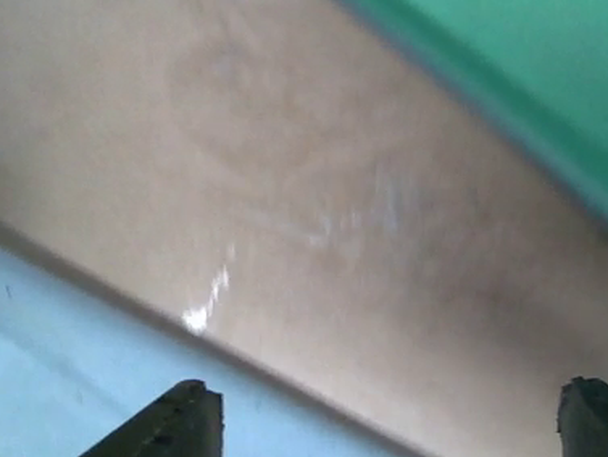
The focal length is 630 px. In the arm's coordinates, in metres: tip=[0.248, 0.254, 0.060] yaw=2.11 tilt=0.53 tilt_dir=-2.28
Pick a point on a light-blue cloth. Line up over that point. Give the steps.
Light-blue cloth: pixel (41, 370)
Going straight down, the gripper lands at: (434, 350)
Gap right in the picture ≈ -0.104 m
Gap up in the picture ≈ -0.009 m
Picture right, in the arm's axes = (cos(yaw), sin(yaw)) = (cos(2.11), sin(2.11)) = (-0.513, 0.858)
Picture up, in the arm's axes = (-sin(yaw), cos(yaw)) = (-0.858, -0.513)
Move = gap right × picture right + gap up × picture up = -0.104 × (-0.513, 0.858) + (-0.009) × (-0.858, -0.513) = (0.061, -0.085) m
Goal = tip + move = (0.248, 0.254) + (0.061, -0.085) = (0.309, 0.169) m
Distance to move = √(0.061² + (-0.085)²) = 0.105 m
Lined up already (within 0.02 m)? 0.105 ≥ 0.02, so no
